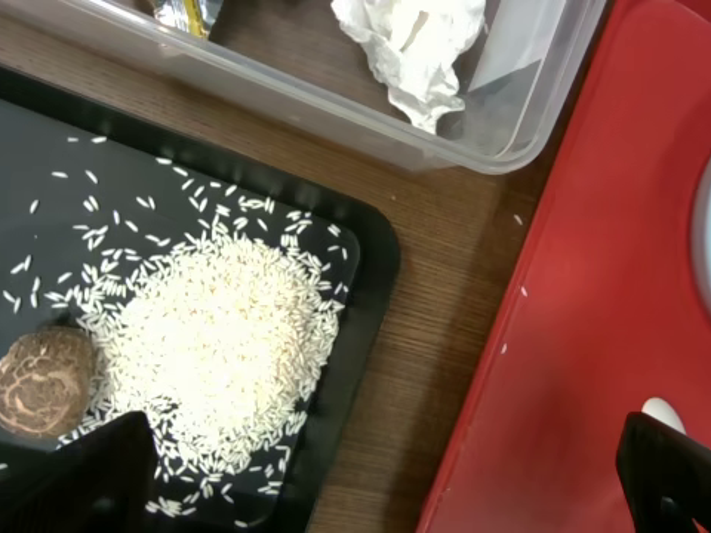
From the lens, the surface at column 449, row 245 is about 10 inches away.
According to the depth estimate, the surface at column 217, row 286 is 9 inches from the camera.
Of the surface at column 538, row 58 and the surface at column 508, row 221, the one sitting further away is the surface at column 508, row 221.
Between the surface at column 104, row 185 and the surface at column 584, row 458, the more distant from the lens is the surface at column 584, row 458.
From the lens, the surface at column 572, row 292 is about 11 inches away.
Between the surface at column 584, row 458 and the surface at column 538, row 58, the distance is 9 inches.
